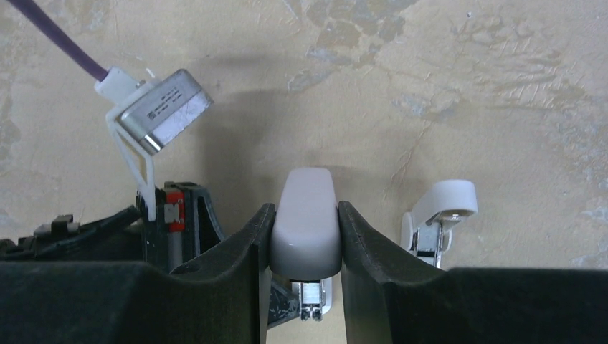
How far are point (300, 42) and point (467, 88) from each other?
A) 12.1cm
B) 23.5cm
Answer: A)
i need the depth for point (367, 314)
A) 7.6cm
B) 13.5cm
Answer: A)
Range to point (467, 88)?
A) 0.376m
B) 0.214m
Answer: B)
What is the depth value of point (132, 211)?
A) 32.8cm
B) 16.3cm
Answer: B)
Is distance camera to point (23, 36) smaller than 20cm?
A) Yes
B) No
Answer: B)
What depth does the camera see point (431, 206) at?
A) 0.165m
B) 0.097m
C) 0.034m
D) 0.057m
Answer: A)
